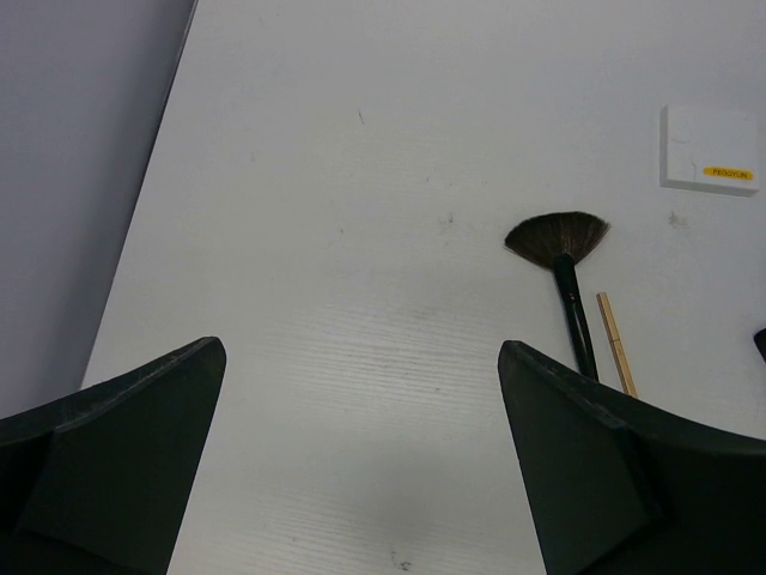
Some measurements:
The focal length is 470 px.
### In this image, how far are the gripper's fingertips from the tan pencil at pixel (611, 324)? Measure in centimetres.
29.3

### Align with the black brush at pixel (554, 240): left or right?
right

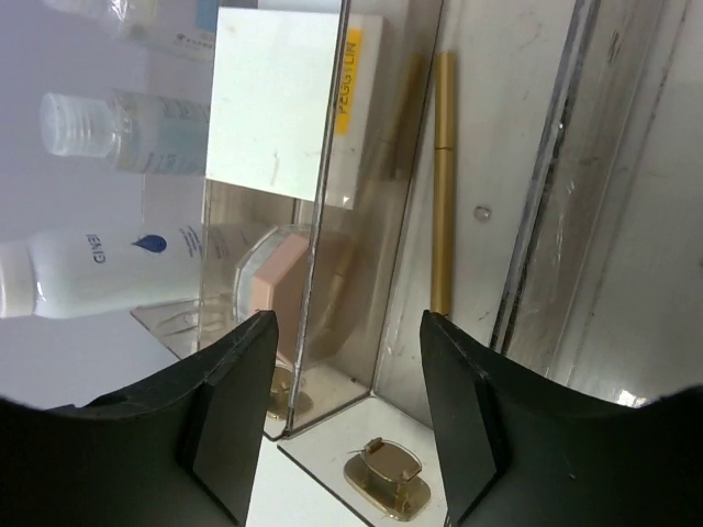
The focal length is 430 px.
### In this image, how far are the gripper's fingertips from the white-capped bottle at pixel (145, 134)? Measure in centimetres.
13.9

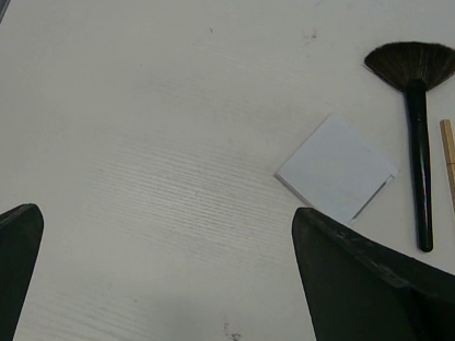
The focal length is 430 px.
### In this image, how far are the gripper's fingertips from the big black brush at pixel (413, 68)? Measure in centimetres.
32.5

